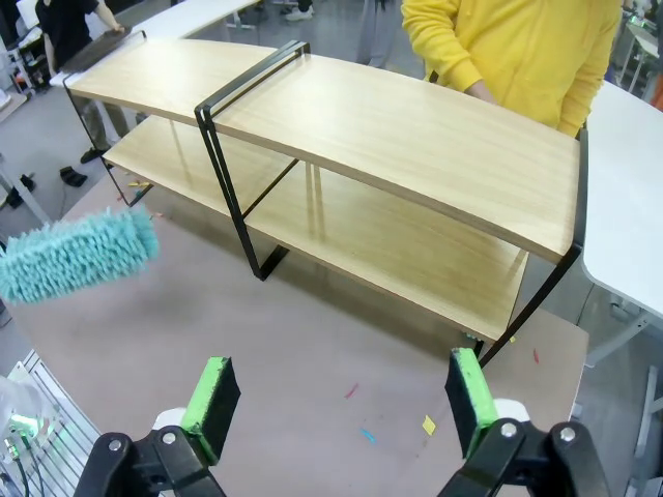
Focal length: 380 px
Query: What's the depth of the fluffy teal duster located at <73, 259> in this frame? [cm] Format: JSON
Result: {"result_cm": 44}
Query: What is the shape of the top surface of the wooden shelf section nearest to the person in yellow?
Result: Rectangular
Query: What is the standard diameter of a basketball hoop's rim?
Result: 18 inches (about 46 centimetres)
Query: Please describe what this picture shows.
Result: Two black robotic gripper fingers with green pads face a light wooden shelf unit with black metal frames on a table, with a fluffy teal duster to the left and people standing behind.
